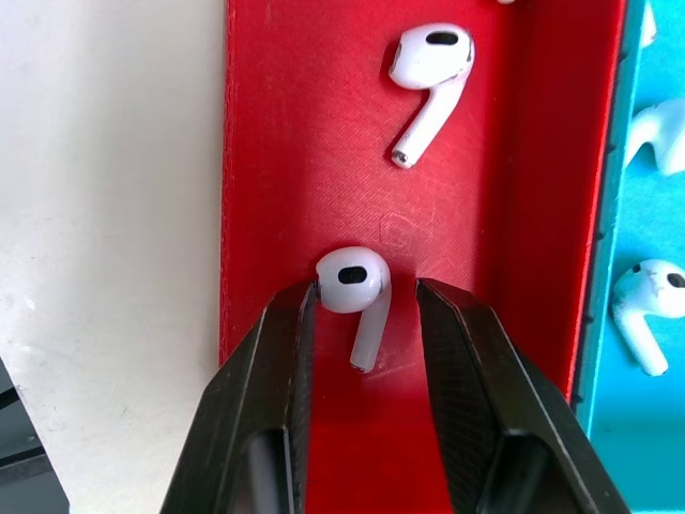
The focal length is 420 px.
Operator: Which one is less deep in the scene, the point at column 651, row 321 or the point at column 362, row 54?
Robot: point at column 362, row 54
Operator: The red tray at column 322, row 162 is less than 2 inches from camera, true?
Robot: nope
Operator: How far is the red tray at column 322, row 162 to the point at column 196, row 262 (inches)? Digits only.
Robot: 1.6
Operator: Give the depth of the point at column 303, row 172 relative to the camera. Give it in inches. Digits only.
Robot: 4.2
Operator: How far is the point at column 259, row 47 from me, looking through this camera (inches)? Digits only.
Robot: 4.0
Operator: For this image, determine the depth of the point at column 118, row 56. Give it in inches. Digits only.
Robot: 4.0
